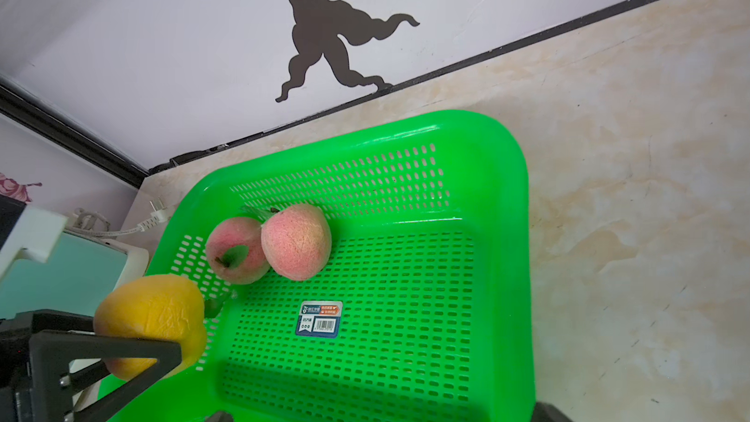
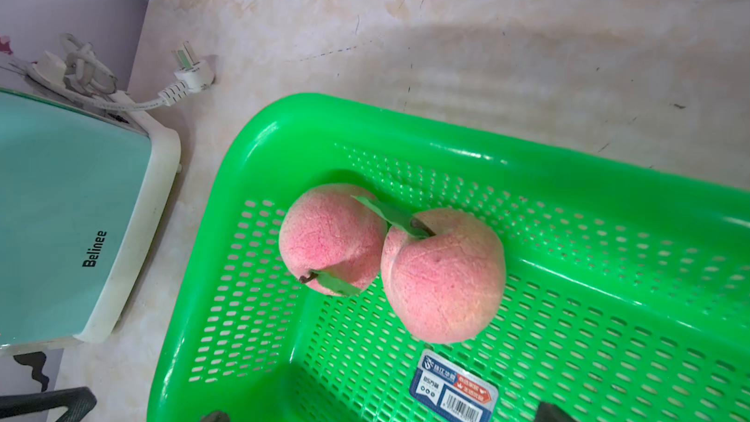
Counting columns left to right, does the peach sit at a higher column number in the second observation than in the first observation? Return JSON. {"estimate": "yes"}
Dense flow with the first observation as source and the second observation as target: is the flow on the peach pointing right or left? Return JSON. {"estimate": "right"}
